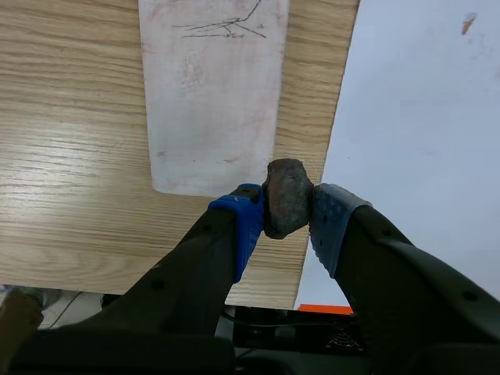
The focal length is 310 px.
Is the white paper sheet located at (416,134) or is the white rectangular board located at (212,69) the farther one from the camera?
the white paper sheet
